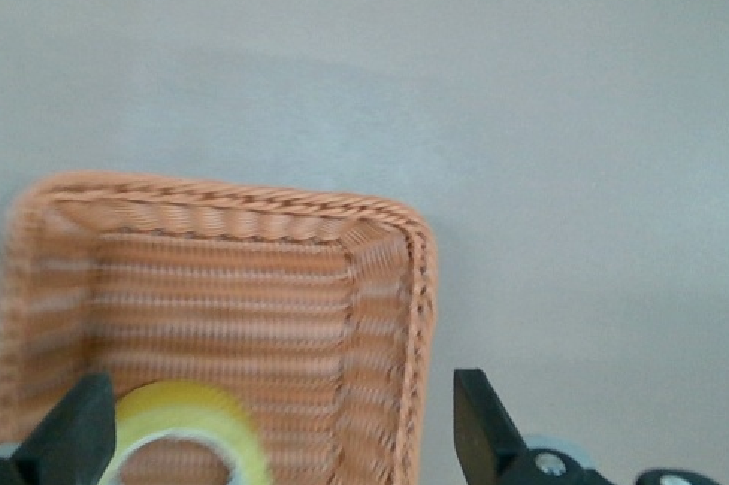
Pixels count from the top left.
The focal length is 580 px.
### How much does the wrist need to advance for the fingertips to be even with the basket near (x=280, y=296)? Reply in plain English.
The fingertips would draw even with the basket after a forward move of 22.2 cm.

### Is the tape inside 9 cm of the manipulator's finger tips? Reply YES or NO.
NO

### If the gripper were to line up with the basket, would it shift left or right? Reply in plain English.
The basket lies to the gripper's left.

